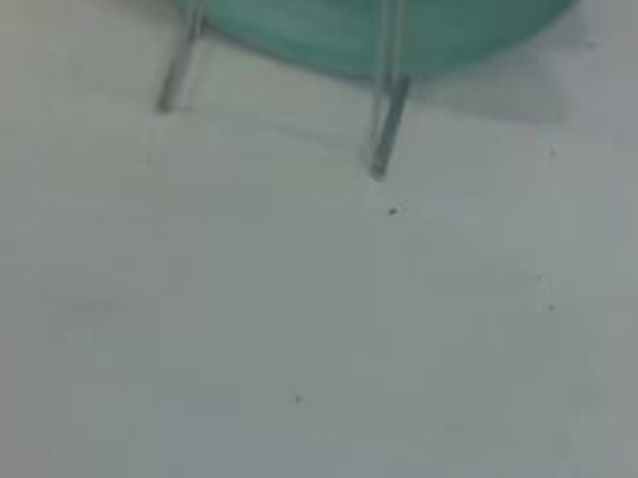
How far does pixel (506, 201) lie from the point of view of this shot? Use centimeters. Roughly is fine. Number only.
53
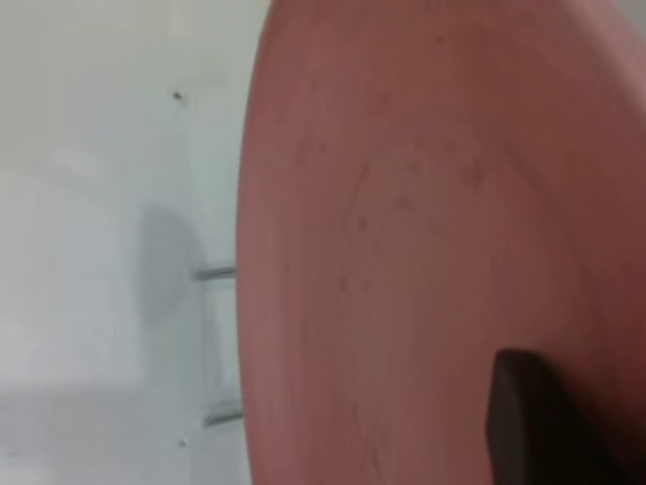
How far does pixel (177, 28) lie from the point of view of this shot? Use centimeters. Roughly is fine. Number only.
40
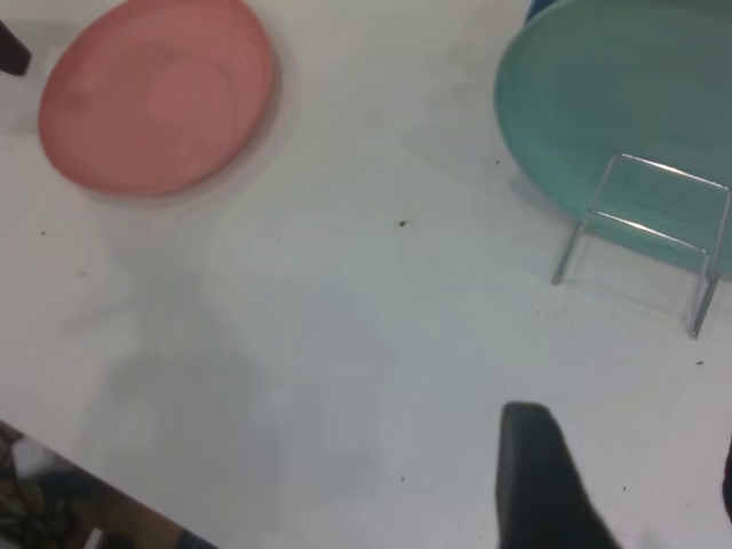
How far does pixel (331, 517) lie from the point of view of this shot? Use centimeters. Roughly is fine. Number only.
42
